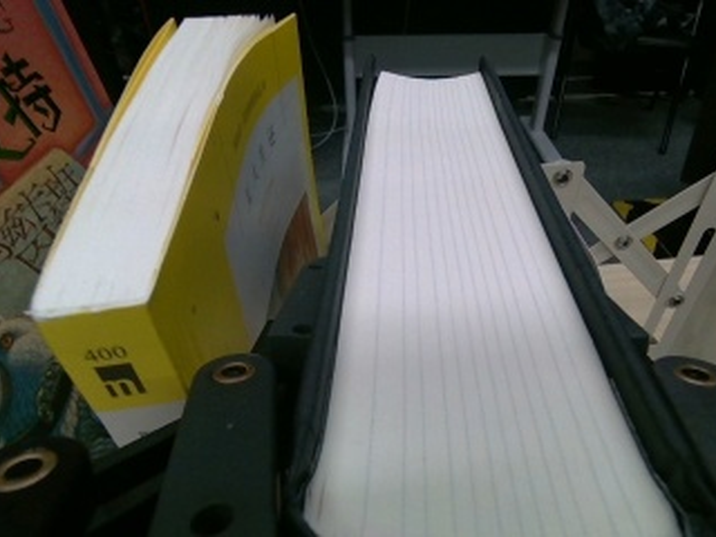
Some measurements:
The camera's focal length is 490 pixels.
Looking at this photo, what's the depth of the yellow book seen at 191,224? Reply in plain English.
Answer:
Around 0.079 m.
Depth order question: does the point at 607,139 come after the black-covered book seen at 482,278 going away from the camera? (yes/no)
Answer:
yes
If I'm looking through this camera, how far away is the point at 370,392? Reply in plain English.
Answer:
About 0.070 m.
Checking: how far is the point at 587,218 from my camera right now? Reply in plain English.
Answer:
The camera is 0.236 m from the point at 587,218.
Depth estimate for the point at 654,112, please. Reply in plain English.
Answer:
About 2.006 m from the camera.
